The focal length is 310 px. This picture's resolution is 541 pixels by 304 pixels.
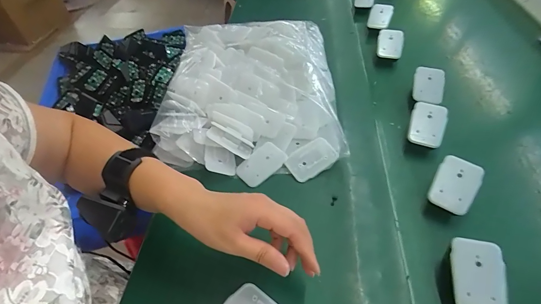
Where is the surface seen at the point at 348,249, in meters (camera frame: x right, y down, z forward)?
(0.085, 0.108, 0.346)

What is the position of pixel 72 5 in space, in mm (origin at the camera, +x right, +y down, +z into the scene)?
(-1355, -1005, 1993)

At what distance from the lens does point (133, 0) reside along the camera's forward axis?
7.225ft

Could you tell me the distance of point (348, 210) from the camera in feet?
1.233

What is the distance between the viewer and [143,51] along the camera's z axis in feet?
2.623

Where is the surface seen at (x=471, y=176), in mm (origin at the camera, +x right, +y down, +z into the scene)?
(233, 27, 368)

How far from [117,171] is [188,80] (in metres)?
0.206

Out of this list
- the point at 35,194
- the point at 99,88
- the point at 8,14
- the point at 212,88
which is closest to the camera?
the point at 35,194

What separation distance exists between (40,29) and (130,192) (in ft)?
6.679

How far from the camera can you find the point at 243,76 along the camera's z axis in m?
0.492

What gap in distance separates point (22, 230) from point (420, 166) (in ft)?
1.426

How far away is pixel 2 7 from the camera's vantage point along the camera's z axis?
1.591 metres

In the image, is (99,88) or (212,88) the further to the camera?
(99,88)

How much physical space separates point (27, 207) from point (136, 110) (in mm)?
526

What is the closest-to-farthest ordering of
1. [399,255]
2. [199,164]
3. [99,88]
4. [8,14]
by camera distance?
1. [399,255]
2. [199,164]
3. [99,88]
4. [8,14]

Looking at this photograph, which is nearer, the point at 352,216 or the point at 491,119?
the point at 352,216

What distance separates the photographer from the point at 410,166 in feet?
1.416

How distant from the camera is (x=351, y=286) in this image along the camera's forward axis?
322 millimetres

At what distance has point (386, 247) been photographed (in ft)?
1.161

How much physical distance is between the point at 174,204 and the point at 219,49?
0.332m

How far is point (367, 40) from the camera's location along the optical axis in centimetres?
63.9

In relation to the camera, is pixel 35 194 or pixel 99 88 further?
pixel 99 88

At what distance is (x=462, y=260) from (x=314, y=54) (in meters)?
0.356
